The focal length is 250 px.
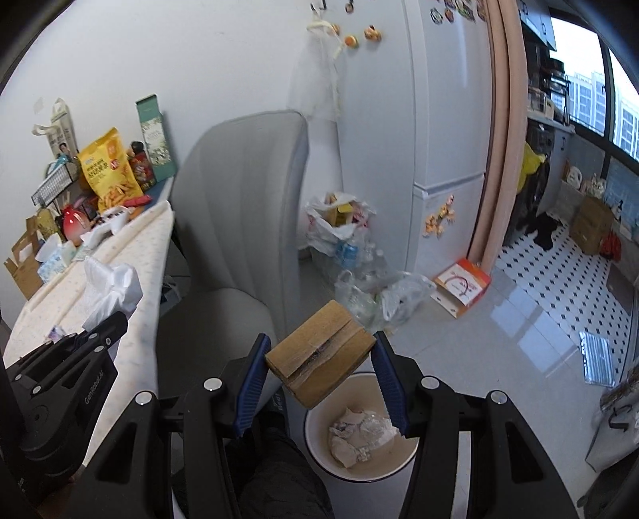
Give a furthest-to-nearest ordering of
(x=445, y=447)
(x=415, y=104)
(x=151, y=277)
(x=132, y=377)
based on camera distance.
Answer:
(x=415, y=104) > (x=151, y=277) > (x=132, y=377) > (x=445, y=447)

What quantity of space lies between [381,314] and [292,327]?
1.804 ft

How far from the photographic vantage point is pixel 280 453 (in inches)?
17.48

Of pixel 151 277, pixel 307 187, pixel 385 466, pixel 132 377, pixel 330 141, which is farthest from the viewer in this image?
pixel 307 187

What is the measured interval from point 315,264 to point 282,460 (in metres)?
1.05

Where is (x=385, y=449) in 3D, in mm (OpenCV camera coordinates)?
(183, 484, 531)

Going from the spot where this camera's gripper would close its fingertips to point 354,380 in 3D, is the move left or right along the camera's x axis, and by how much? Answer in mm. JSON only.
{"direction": "right", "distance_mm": 75}

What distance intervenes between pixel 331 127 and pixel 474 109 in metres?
0.65

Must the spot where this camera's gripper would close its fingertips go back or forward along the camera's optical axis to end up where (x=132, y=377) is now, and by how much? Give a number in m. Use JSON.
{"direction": "forward", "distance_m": 0.064}

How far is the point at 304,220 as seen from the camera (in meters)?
1.26

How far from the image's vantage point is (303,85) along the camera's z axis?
80.6 cm

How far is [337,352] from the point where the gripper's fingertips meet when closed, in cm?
2.4

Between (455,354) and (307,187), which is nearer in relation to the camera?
(455,354)

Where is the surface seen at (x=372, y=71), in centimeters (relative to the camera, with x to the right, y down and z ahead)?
(18.1, -69.4, 61.2)

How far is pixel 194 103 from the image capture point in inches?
27.56

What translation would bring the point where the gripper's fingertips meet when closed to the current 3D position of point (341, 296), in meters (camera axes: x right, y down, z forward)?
(0.085, 0.052, 0.833)

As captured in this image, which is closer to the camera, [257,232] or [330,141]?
[257,232]

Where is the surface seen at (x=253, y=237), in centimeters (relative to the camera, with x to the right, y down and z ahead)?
(-14.3, -8.0, 51.8)

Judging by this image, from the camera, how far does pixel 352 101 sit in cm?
78.5

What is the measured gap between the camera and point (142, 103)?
0.55 meters

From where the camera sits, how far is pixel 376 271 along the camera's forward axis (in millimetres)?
1090

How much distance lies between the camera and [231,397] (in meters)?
0.07

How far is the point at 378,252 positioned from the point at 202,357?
842 mm

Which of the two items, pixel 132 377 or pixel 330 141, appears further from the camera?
pixel 330 141

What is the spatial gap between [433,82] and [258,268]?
2.335ft

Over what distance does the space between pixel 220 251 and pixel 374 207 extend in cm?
68.4

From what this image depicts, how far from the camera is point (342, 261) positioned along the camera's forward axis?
1.00 metres
